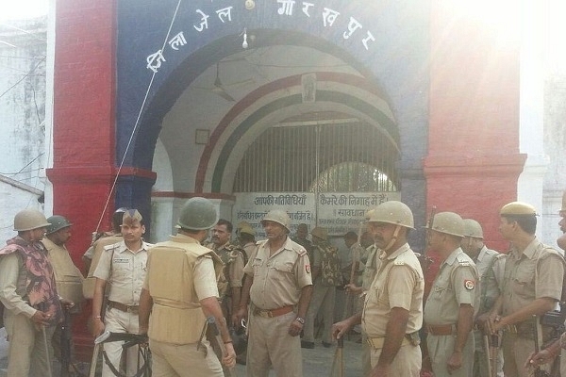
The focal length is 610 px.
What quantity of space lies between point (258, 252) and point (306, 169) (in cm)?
520

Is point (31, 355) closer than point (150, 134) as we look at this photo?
Yes

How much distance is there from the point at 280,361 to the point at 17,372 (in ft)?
7.36

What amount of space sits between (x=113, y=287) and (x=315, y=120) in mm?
5829

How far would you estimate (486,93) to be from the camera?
554 centimetres

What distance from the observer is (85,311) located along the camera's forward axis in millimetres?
6895

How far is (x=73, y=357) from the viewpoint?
237 inches

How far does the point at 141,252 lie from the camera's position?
17.2 ft

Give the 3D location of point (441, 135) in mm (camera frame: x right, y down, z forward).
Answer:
(1457, -489, 5633)

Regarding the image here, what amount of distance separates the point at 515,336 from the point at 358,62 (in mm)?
2940

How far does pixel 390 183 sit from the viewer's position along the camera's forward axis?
9.87m

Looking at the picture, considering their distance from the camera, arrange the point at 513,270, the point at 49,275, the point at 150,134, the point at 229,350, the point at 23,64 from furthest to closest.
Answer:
the point at 23,64 → the point at 150,134 → the point at 49,275 → the point at 513,270 → the point at 229,350

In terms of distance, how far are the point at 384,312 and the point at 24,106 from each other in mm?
9330

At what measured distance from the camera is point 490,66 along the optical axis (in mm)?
5547

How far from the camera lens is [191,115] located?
974 centimetres

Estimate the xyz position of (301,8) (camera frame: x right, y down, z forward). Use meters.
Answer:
(0.19, -1.84, 6.25)

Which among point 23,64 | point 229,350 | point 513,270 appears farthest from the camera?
point 23,64

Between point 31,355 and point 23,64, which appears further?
point 23,64

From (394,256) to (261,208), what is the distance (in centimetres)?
691

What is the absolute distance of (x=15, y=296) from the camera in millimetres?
5047

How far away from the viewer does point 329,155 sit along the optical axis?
1022 cm

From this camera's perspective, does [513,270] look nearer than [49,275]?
Yes

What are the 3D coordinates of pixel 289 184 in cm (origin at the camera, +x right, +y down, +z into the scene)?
(10, -7, 1047)
